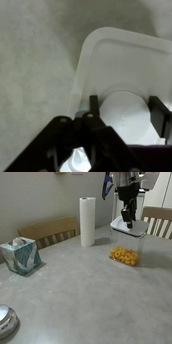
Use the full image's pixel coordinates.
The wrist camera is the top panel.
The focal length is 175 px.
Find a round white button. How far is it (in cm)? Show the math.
Position in the image: (125, 114)
Opposite edges: (107, 96), (146, 132)
Size in the image = sqrt((146 - 107)^2 + (132 - 96)^2) = 53 px
Actual size ≈ 5.1 cm
Distance = focal length * actual size / size in the image = 175 * 5.1 / 53 = 16.8 cm
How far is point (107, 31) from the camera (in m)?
0.167
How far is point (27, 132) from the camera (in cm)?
45.1
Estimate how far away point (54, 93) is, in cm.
41.1
